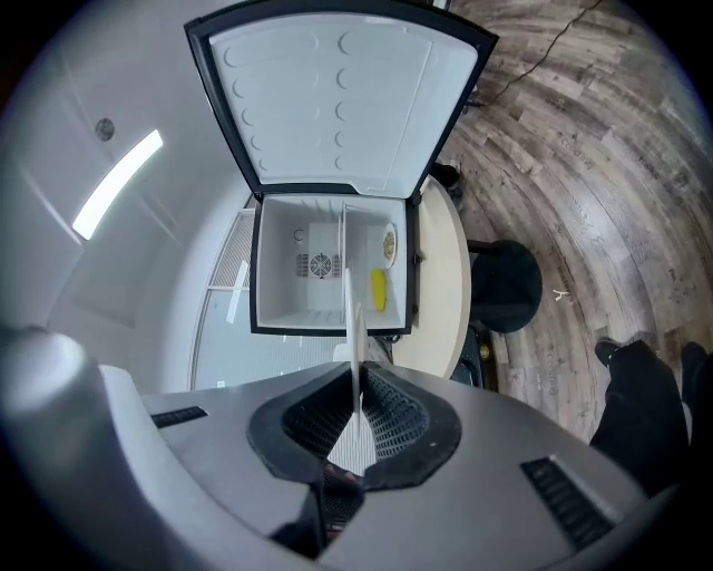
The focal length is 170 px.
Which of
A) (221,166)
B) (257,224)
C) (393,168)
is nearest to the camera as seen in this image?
(393,168)

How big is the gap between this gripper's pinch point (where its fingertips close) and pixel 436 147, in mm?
377

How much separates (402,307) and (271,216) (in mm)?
478

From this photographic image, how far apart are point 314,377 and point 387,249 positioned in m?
0.508

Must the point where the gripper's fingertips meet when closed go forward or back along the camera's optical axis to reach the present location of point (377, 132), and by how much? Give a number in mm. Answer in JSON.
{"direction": "forward", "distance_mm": 152}

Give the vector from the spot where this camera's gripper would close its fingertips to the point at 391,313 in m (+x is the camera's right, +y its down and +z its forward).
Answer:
(0.114, 0.047, 0.423)

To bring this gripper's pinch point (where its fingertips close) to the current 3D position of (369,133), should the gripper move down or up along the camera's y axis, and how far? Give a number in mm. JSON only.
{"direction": "up", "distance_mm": 343}

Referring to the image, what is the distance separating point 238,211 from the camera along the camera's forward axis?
6.212 ft

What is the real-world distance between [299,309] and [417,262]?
0.461 m

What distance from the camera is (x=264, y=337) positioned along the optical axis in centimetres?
132.7

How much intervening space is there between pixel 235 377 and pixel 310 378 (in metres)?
1.702

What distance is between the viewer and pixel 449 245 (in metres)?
0.330

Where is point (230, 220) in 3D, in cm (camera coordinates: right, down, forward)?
(-173.5, -84.8, 187.7)

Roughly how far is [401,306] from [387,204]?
1.007 feet

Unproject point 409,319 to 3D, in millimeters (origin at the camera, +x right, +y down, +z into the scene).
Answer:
(146, 105, 462)

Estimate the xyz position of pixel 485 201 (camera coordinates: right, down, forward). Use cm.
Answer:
(87.5, -56.2, 93.0)

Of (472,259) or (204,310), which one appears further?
(204,310)

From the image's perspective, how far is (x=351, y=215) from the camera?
560 millimetres

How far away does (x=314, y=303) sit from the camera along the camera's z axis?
0.639 m

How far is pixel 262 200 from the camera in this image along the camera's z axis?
1.370 ft

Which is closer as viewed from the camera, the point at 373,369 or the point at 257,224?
the point at 373,369

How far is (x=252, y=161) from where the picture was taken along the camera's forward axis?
0.296m

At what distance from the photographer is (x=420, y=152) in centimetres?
27.5

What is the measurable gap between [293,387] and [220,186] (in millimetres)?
3363

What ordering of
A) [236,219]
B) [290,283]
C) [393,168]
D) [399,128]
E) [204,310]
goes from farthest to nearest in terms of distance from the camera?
[236,219] → [204,310] → [290,283] → [393,168] → [399,128]

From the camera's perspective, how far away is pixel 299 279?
63.4 cm
